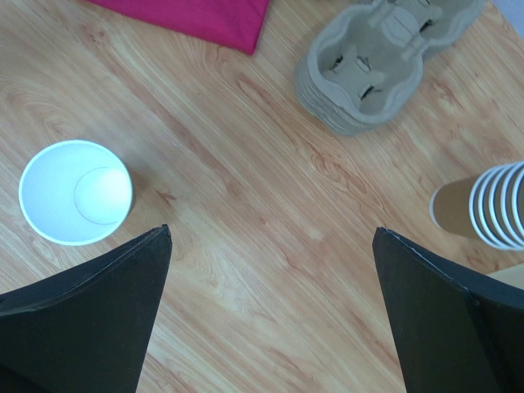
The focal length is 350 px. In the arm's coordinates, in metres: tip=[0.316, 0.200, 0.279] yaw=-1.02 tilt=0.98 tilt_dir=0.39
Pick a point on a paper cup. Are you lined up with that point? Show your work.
Paper cup: pixel (76, 194)
Spot straight below the gripper: (224, 229)
Offset right in the picture ≈ -0.157 m
Offset up in the picture ≈ 0.039 m
Picture right, in the arm's axes = (cos(yaw), sin(yaw)) = (cos(-1.02), sin(-1.02)) = (0.523, -0.852)
Picture up, in the arm's axes = (-sin(yaw), cos(yaw)) = (0.852, 0.523)
Move = offset right × picture right + offset up × picture up = -0.157 × (0.523, -0.852) + 0.039 × (0.852, 0.523) = (-0.049, 0.154) m
Goal = tip + move = (0.316, 0.200) + (-0.049, 0.154) = (0.267, 0.354) m
Distance to move = √((-0.049)² + 0.154²) = 0.162 m
Lined up (within 0.02 m)? 0.162 ≥ 0.02, so no
